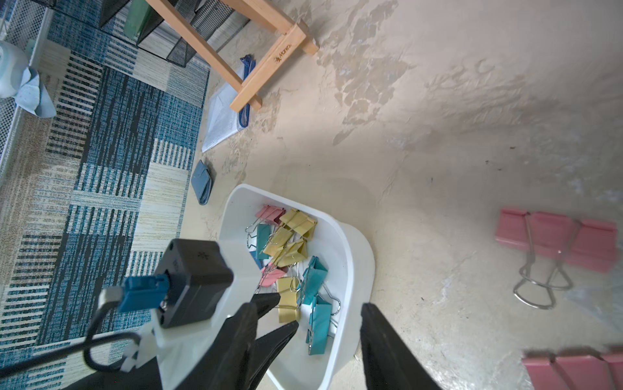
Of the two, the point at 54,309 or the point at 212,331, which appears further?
the point at 54,309

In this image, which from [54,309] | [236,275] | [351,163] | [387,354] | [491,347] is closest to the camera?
[387,354]

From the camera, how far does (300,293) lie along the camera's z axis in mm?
275

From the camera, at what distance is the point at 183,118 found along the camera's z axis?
2.407 feet

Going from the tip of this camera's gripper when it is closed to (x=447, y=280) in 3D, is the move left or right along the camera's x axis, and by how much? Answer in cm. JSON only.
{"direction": "right", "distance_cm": 11.8}

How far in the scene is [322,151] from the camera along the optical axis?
1.018ft

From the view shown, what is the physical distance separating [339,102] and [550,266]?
9.95 inches

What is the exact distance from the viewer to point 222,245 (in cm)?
13.9

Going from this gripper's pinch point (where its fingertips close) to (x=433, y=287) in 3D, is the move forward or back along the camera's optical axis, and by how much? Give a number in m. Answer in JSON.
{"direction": "forward", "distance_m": 0.095}

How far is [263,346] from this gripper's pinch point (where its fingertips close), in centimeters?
12.4

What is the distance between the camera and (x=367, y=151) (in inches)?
10.19

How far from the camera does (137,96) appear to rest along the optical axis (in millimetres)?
645

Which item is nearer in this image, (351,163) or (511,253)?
(511,253)

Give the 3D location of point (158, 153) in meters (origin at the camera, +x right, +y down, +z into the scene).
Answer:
(-0.467, -0.114, 0.688)

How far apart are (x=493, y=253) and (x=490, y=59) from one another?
153mm

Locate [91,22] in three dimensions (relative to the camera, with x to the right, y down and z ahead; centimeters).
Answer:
(-56.4, -41.4, 56.9)

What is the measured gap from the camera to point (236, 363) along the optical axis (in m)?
0.073

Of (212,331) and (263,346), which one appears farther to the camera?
(263,346)

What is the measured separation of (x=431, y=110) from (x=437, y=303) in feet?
0.548

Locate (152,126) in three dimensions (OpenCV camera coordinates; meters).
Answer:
(-0.477, -0.190, 0.673)

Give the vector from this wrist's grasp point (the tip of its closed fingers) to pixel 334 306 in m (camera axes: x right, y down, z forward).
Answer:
(0.031, 0.074, 0.162)

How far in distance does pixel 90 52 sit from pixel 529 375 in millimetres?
946

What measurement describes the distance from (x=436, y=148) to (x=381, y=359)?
7.46 inches

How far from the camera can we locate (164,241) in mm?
706

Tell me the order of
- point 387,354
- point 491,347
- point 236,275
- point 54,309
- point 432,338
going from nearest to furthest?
point 387,354 < point 236,275 < point 491,347 < point 432,338 < point 54,309

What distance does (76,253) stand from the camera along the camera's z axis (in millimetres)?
568

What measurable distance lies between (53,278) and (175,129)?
0.471m
